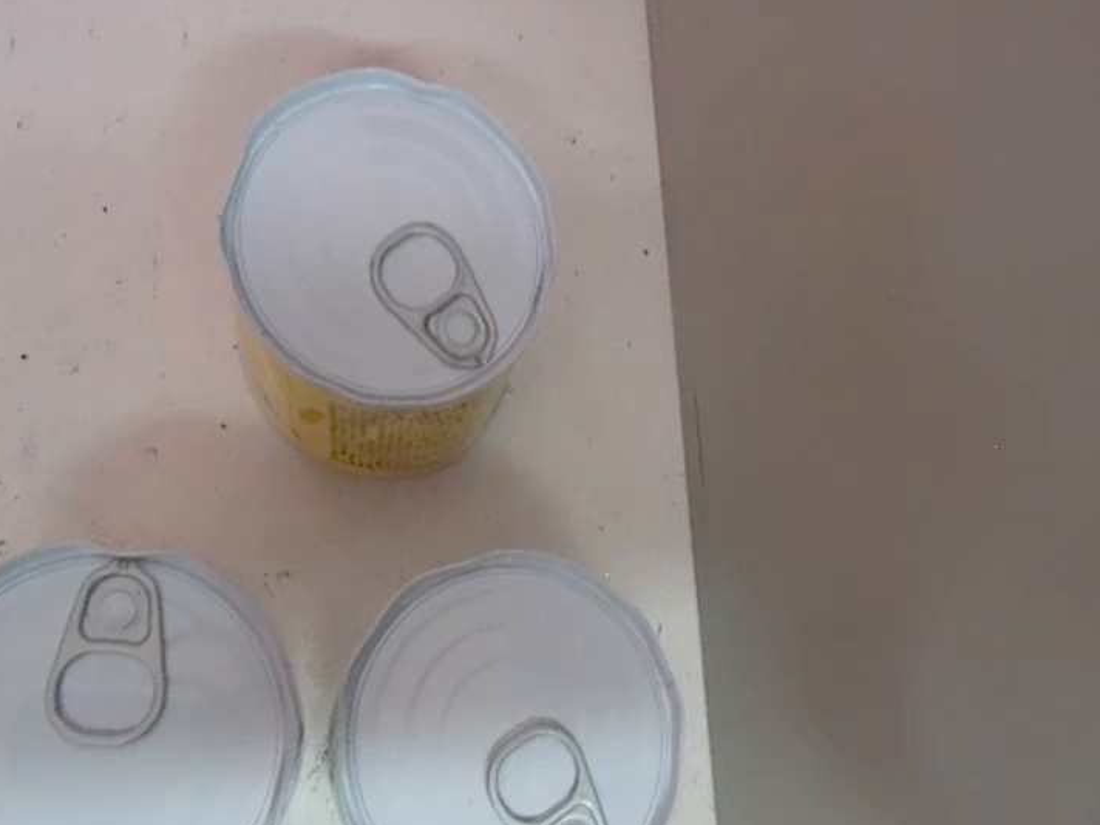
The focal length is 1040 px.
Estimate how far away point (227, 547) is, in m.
0.27
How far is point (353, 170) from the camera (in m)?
0.23
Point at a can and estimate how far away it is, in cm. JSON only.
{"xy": [391, 249], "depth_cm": 23.2}
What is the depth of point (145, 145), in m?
0.28
